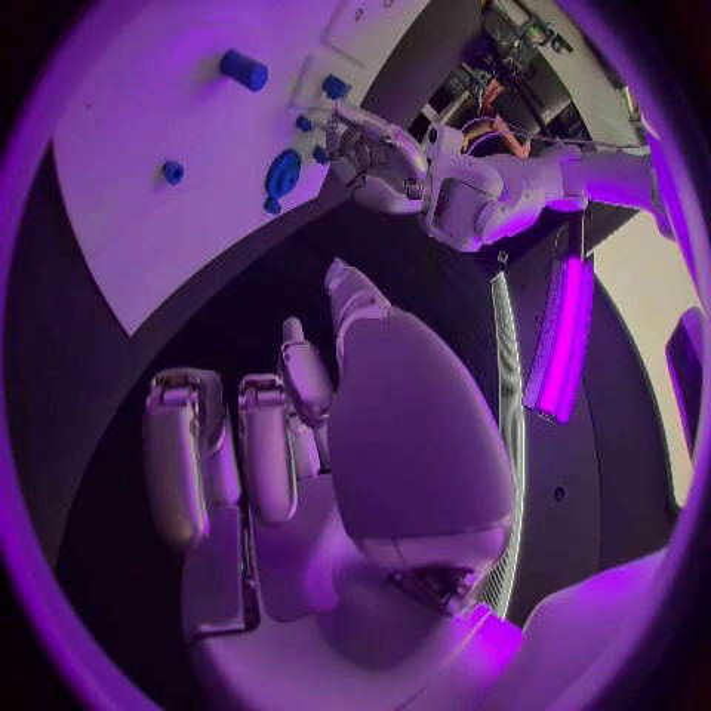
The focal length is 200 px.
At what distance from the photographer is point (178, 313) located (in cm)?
22.6

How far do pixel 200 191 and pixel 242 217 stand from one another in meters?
0.091

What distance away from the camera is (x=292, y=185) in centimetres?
24.1

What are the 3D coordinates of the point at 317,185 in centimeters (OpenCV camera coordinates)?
(-6.5, -28.0, 35.1)

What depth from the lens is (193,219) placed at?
0.149 m

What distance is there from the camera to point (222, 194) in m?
0.165

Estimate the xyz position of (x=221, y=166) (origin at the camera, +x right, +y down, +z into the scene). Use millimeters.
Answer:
(-124, -147, 136)

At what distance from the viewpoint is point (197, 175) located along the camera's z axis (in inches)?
4.67

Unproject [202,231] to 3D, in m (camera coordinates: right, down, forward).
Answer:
(-0.166, -0.112, 0.172)

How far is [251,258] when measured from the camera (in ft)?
1.106

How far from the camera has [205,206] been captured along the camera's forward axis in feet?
0.500

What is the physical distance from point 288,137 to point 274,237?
0.201 metres

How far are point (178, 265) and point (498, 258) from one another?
9.442 ft

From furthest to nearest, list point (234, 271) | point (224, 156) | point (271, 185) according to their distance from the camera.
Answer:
point (234, 271) > point (271, 185) > point (224, 156)

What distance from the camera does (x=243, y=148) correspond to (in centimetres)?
14.4

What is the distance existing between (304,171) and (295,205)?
0.228ft

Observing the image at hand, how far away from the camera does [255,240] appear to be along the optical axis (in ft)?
1.019

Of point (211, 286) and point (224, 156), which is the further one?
point (211, 286)

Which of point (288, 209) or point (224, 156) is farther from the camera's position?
point (288, 209)

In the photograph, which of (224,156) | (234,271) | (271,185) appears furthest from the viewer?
(234,271)

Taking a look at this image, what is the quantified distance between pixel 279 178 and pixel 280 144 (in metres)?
0.039

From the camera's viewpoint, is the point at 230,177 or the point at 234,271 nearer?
the point at 230,177

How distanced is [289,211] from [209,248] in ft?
0.630
